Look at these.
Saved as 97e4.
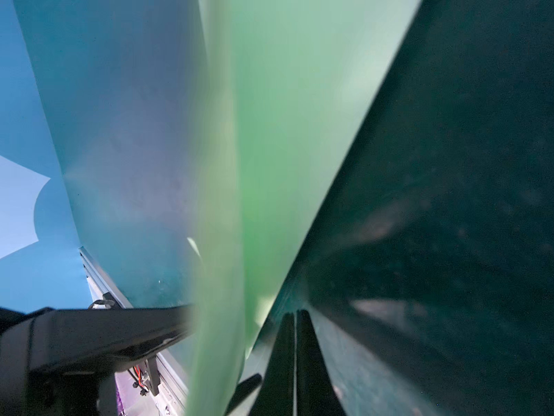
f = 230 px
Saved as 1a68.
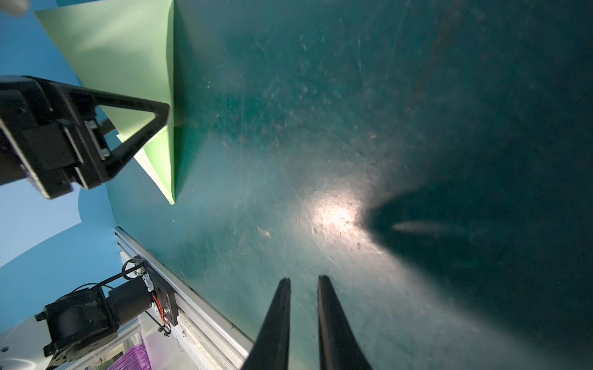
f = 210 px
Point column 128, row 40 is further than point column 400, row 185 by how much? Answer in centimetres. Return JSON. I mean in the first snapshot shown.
{"result_cm": 8.9}
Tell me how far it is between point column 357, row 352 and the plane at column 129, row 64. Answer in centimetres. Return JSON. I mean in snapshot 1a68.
{"result_cm": 27.4}
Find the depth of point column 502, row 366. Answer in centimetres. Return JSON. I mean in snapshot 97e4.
{"result_cm": 6.3}
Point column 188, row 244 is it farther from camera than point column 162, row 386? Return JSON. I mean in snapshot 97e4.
{"result": false}
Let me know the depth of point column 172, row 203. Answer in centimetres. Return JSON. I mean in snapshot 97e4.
{"result_cm": 17.5}
